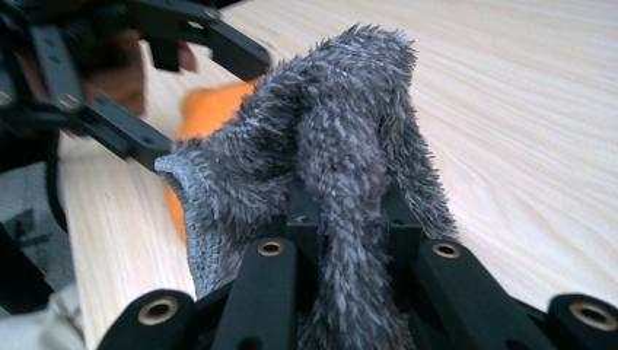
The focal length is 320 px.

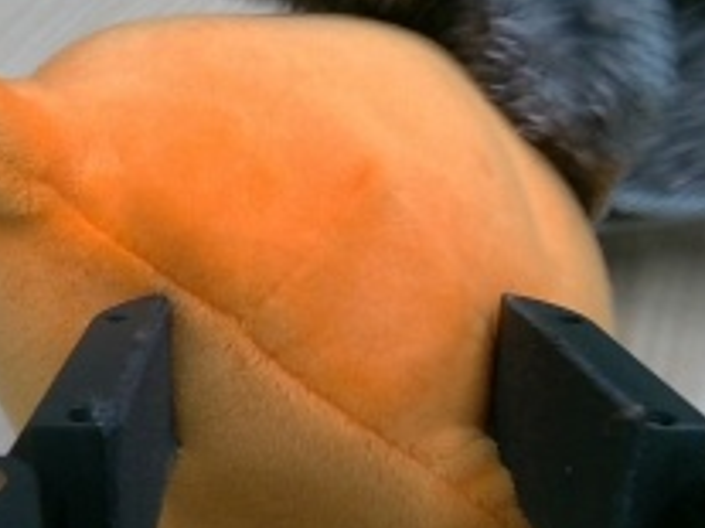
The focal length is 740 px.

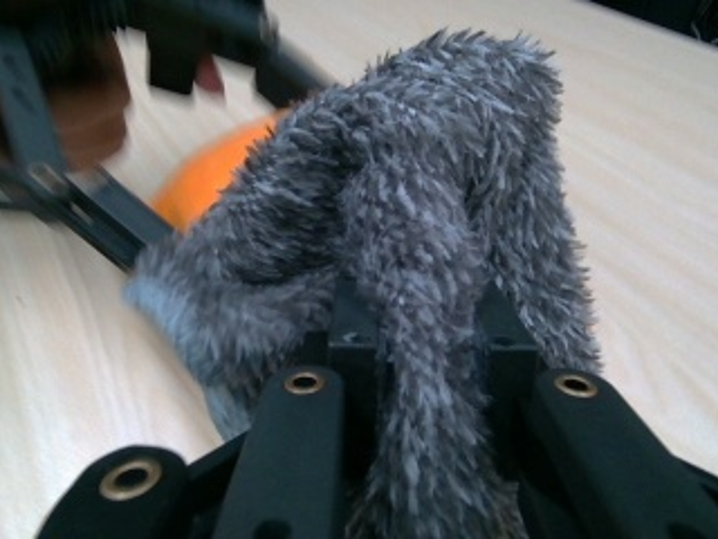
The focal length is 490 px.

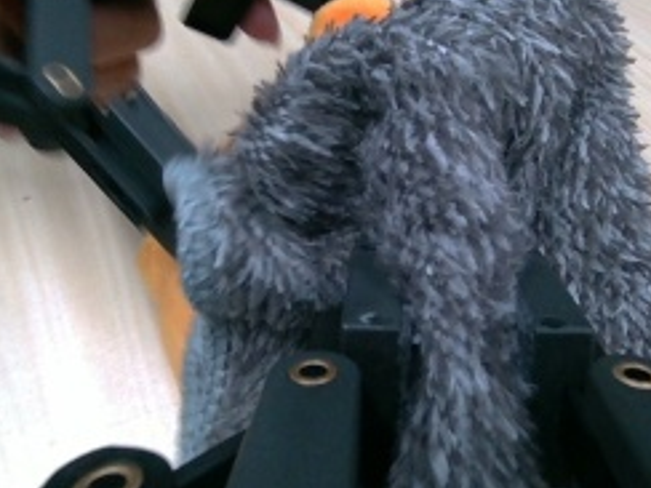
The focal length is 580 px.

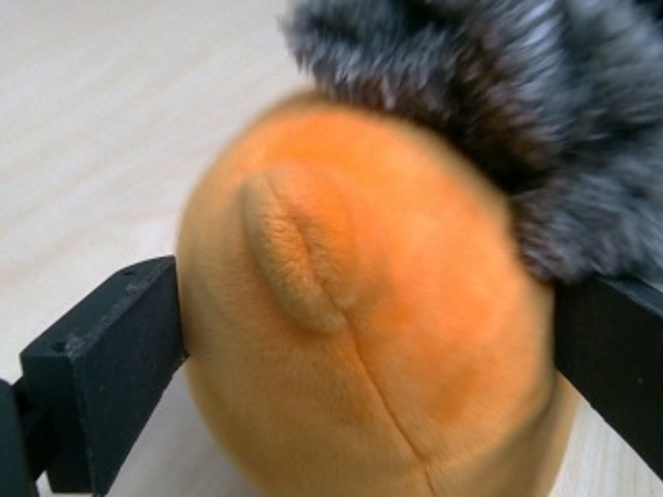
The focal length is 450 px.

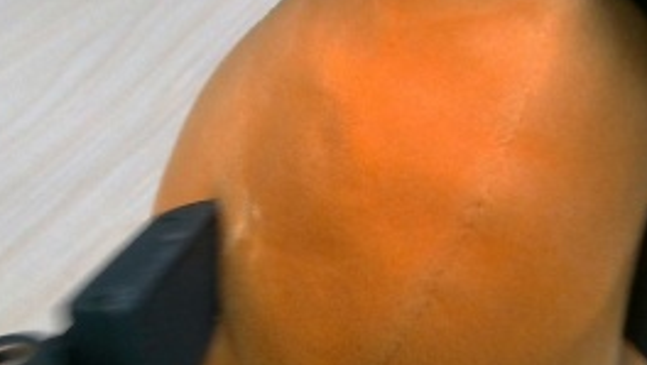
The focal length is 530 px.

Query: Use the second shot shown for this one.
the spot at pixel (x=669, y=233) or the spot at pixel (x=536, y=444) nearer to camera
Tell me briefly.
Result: The spot at pixel (x=536, y=444) sits closer.
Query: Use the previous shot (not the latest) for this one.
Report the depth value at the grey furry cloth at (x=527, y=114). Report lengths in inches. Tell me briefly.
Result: I'd estimate 3.4 inches.
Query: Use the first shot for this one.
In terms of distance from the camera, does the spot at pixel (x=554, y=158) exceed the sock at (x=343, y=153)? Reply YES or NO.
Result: YES
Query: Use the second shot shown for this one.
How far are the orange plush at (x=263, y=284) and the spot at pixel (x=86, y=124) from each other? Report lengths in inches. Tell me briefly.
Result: About 1.4 inches, straight-line.
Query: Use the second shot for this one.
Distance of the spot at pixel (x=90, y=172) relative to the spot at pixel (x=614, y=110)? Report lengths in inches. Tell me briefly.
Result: ~4.0 inches
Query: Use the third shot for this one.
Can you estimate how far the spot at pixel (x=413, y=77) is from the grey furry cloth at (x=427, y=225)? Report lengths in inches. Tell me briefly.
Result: Around 1.2 inches, point to point.
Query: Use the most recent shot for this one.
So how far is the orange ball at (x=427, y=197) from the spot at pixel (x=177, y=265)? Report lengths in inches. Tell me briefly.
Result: About 1.3 inches.
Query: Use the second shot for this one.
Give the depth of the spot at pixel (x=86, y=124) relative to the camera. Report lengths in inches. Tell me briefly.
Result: 4.1 inches, roughly.
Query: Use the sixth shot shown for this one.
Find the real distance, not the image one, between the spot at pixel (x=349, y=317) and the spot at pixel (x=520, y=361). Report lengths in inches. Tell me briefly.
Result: Close to 1.0 inches.
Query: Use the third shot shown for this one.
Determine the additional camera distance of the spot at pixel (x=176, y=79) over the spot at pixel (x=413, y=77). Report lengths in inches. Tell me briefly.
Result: Looks like 3.5 inches.
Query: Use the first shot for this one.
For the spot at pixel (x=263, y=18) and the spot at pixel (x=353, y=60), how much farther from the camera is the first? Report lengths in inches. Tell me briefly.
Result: My estimate is 15.3 inches.
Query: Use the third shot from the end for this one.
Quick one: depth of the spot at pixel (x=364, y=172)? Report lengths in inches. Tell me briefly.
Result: Its depth is about 3.6 inches.
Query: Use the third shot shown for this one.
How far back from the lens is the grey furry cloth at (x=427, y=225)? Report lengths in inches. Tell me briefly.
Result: Around 3.2 inches.
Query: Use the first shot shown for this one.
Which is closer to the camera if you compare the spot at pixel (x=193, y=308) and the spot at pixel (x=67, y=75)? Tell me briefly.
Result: The spot at pixel (x=193, y=308) is the nearer one.
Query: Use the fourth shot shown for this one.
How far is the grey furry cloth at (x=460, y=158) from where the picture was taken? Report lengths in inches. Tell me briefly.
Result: Its depth is about 3.2 inches.
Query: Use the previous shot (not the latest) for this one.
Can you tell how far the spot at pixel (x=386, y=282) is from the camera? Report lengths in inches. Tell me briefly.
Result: I'd say 3.0 inches.
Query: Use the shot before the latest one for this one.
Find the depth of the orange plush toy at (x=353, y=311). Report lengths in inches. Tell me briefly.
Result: 2.9 inches, roughly.
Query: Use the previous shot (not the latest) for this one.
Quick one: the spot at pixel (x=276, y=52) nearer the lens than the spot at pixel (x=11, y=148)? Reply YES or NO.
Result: NO
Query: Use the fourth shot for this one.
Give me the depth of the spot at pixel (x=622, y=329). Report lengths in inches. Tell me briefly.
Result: The camera is 3.7 inches from the spot at pixel (x=622, y=329).
